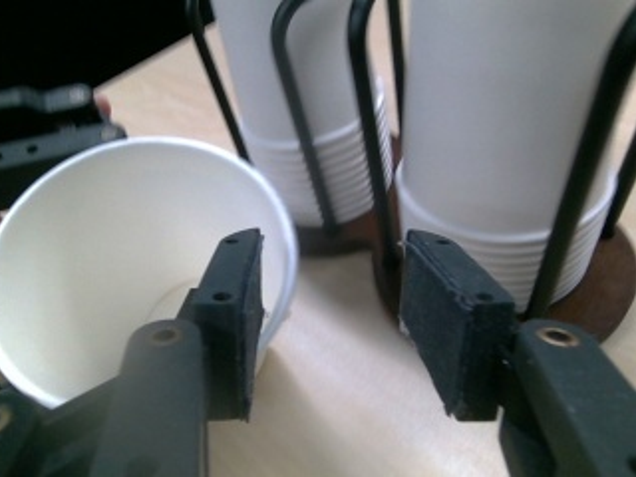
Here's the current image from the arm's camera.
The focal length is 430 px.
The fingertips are nine centimetres off the table.
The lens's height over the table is seventeen centimetres.
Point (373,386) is zero centimetres above the table.
